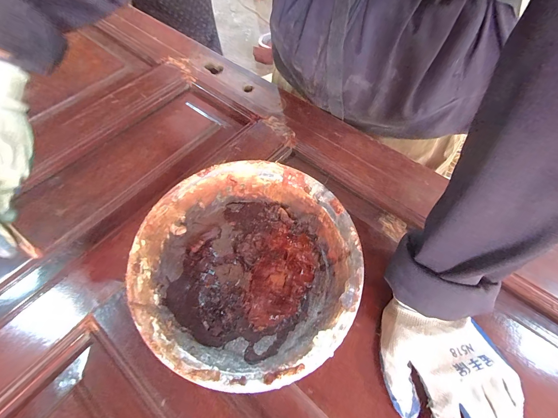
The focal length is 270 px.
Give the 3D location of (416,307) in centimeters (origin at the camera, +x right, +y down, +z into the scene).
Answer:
(12.0, 8.7, 23.8)

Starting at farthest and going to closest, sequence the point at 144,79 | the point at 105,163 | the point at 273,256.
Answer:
the point at 144,79 > the point at 105,163 > the point at 273,256

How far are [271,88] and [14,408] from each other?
20.57 inches

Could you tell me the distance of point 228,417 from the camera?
0.826ft

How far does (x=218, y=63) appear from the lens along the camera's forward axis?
1.703 ft

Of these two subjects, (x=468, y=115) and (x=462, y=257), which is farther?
(x=468, y=115)

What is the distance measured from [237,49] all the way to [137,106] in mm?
1837

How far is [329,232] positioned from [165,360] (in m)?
0.188

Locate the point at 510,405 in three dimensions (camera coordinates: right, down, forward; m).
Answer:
(0.199, 0.168, 0.232)

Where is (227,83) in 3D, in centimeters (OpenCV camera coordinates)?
(-9.4, -23.0, 49.7)

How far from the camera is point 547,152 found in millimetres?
128

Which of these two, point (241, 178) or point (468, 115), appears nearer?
point (241, 178)

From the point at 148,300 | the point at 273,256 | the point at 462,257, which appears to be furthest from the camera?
the point at 273,256

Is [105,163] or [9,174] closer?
[9,174]

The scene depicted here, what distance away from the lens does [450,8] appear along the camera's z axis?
29.6 cm

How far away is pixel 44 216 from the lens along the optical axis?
0.359 m

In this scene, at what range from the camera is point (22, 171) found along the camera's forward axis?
0.267m

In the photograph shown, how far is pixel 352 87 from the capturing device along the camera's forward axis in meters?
0.379

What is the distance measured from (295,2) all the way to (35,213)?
0.455 m

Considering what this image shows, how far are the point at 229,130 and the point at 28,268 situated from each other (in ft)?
1.060

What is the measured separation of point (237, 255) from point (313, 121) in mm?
256

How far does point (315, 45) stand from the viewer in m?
0.366

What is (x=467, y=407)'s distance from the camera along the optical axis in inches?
9.03
